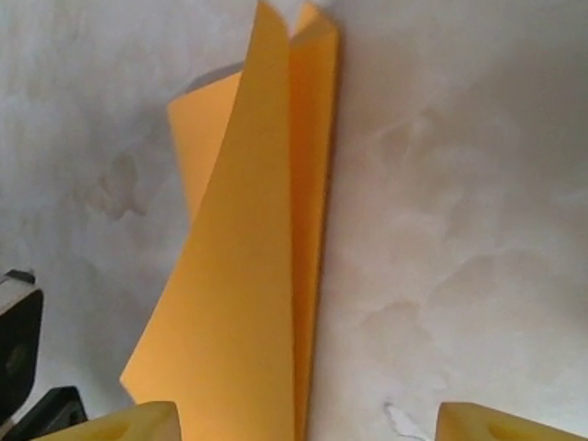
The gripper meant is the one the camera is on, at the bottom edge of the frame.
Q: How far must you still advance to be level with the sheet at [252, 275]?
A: Something like 5.6 cm.
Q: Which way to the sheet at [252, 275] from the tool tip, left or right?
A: Left, as far as I can tell.
